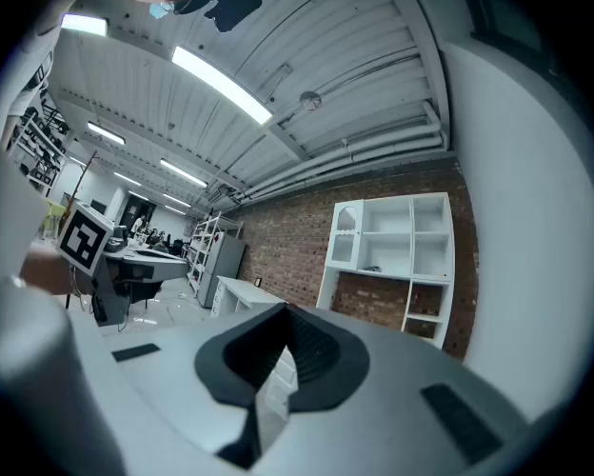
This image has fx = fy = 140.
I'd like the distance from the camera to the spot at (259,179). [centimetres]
I'd say 301.4cm.
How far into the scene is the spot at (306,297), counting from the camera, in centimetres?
169.1cm, roughly.
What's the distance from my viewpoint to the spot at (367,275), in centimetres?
About 132.5cm.
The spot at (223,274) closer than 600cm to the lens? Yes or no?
yes
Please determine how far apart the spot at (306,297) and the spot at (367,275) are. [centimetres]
I get 77.0cm.
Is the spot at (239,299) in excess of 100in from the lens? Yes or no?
no
